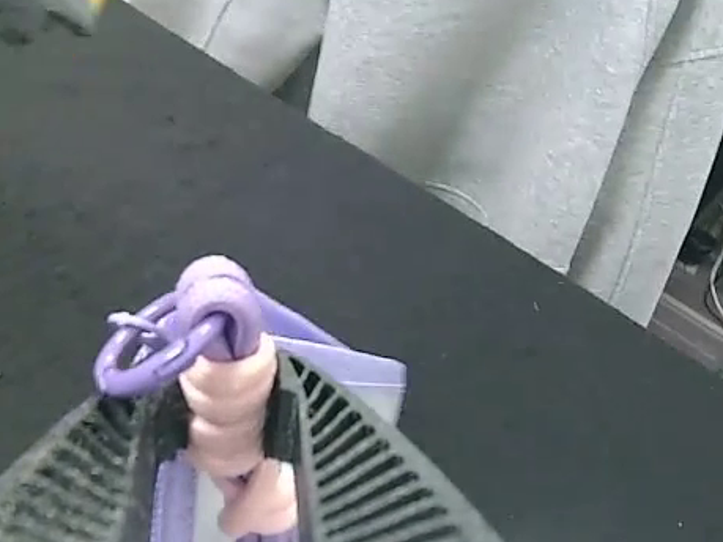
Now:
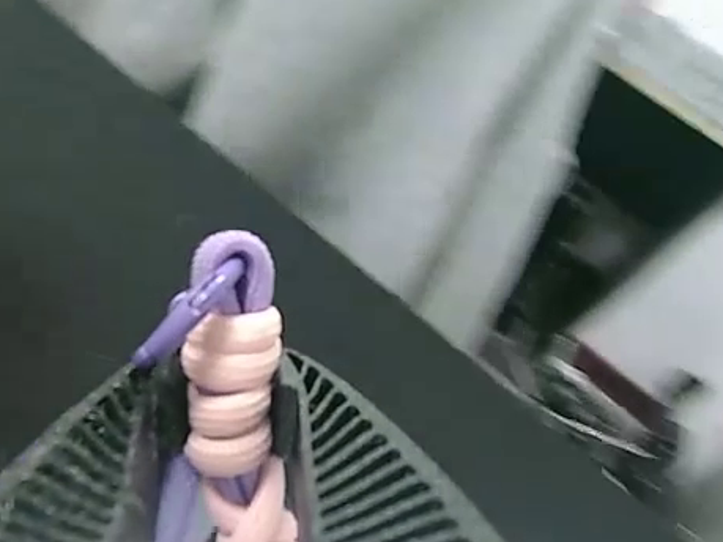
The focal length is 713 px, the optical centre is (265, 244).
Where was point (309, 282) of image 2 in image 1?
[447, 281]
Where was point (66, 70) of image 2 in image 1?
[171, 91]
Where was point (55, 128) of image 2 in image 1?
[168, 156]
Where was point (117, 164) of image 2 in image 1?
[232, 184]
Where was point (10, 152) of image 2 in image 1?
[127, 190]
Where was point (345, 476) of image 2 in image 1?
on the gripper
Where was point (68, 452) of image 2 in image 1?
on the gripper
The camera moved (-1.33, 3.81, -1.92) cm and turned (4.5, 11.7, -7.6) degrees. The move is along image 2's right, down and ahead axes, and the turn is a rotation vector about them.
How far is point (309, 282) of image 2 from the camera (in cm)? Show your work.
In image 1: (447, 281)
Lens distortion: small
With the camera's turn undone = (447, 281) rotated by (-4.5, -11.7, 7.6) degrees = (289, 349)
Shift in y = 349 - 282 = 67 px
Pixels from centre = 349 - 244 = 105 px
Depth = (focal length * move down - pixels from centre * move ahead) / shift = (713 * 3.81 - 105 * (-1.92)) / 67 = (2716.53 - (-201.6)) / 67 = 2918.13 / 67 = 43.6 cm
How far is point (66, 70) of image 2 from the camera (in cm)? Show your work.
In image 1: (171, 91)
Lens distortion: small
With the camera's turn undone = (171, 91) rotated by (-4.5, -11.7, 7.6) degrees = (38, 122)
Shift in y = 122 - 70 = 52 px
Pixels from centre = 122 - 244 = -122 px
Depth = (focal length * move down - pixels from centre * move ahead) / shift = (713 * 3.81 - (-122) * (-1.92)) / 52 = (2716.53 - 234.24) / 52 = 2482.29 / 52 = 47.7 cm
